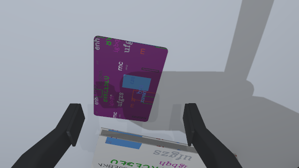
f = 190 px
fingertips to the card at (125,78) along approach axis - 3.3 centimeters
